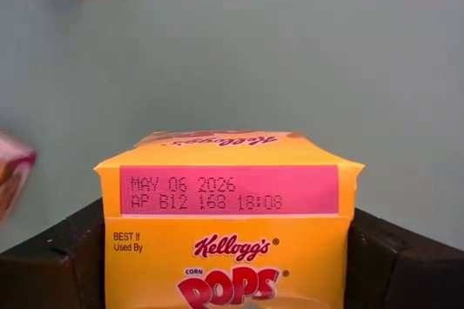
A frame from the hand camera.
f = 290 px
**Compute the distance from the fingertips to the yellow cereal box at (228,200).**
approx. 3.5 centimeters

